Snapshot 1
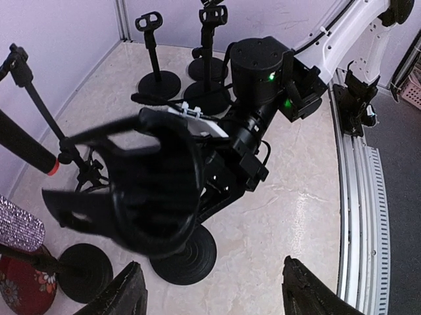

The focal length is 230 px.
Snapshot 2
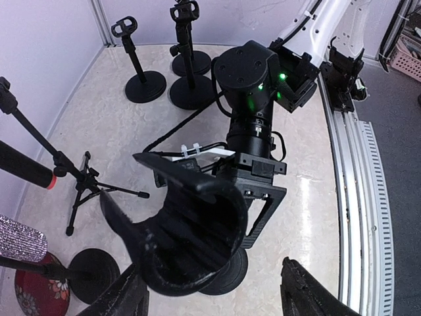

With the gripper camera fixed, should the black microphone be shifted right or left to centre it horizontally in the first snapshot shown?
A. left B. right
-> B
